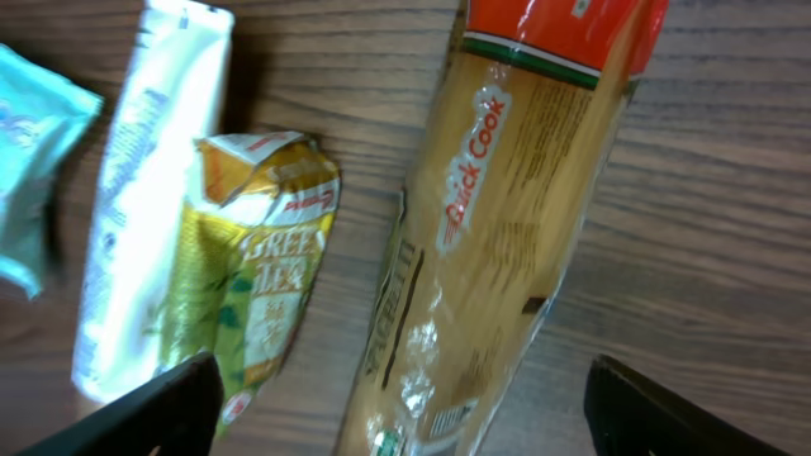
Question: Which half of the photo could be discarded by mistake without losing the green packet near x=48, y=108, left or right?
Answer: Right.

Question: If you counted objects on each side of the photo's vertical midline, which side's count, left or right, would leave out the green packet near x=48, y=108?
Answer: Right.

